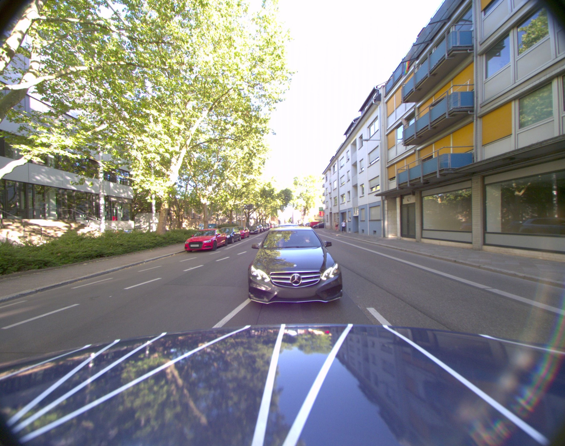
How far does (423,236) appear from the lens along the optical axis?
1273cm

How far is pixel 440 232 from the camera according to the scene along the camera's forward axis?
1129 cm

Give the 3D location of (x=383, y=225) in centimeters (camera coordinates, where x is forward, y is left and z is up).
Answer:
(1729, -869, -6)

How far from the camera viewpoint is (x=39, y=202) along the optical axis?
18476 mm

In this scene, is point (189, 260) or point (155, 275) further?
point (189, 260)

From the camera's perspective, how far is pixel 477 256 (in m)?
8.34

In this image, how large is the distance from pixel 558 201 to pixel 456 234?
9.08m

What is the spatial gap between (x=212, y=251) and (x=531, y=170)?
14.7m

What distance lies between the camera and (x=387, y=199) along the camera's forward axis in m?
17.0

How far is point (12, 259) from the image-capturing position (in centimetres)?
637

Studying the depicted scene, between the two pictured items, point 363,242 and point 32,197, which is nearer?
point 363,242

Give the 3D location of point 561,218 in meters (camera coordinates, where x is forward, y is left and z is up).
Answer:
(14.59, -20.40, 0.45)

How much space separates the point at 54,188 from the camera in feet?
63.0

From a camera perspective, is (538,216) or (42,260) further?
(538,216)

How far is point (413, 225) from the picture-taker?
538 inches

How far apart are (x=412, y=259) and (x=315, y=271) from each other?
7.52 meters

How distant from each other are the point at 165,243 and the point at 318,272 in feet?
45.8

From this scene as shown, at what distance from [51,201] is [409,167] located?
30.6m

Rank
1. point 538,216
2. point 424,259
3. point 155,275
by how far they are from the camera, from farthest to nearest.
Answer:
point 538,216, point 424,259, point 155,275

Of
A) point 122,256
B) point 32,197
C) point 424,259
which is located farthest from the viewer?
point 32,197

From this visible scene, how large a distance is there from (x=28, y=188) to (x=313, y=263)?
25833 mm

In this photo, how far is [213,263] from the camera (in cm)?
899

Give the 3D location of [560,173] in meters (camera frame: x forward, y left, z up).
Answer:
(6.33, -8.83, 1.64)
